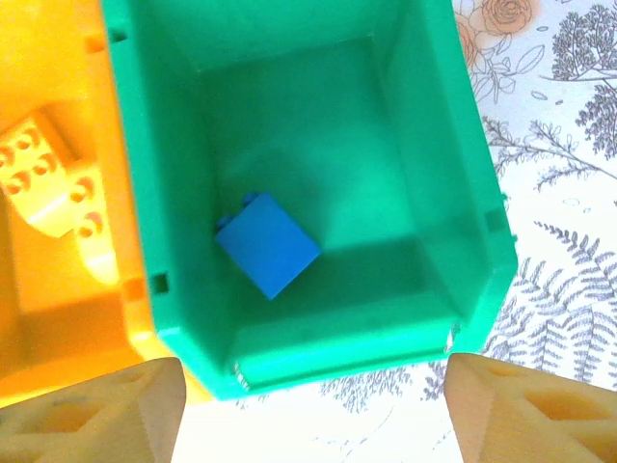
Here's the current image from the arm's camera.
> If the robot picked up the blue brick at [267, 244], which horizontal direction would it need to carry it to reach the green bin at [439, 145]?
right
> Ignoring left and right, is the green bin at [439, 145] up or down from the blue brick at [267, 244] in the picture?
up
